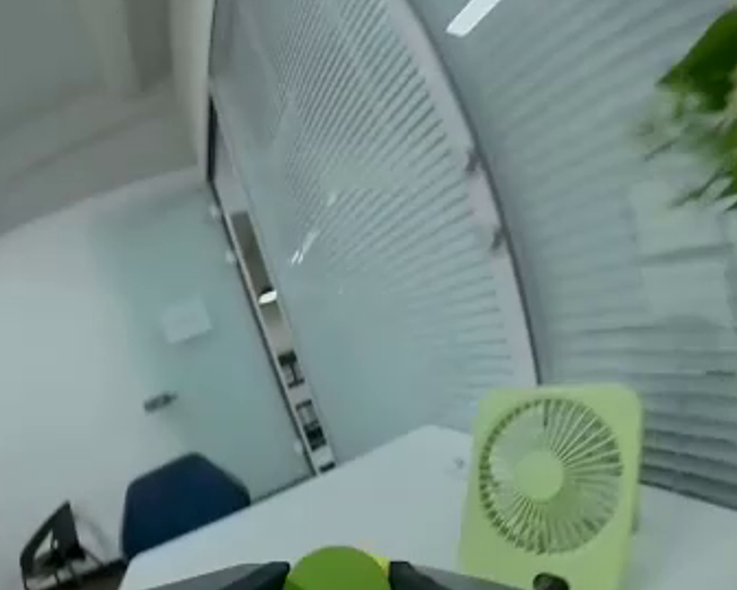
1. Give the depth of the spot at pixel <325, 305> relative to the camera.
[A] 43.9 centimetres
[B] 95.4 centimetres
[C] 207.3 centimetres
[B] 95.4 centimetres
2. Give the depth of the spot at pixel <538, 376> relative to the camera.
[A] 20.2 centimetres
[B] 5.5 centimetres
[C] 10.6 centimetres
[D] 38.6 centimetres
[D] 38.6 centimetres
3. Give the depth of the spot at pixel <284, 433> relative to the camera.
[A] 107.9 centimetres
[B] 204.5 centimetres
[B] 204.5 centimetres
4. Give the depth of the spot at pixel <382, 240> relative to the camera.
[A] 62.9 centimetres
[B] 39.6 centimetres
[A] 62.9 centimetres
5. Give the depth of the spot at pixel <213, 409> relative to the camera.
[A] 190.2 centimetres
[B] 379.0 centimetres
[A] 190.2 centimetres
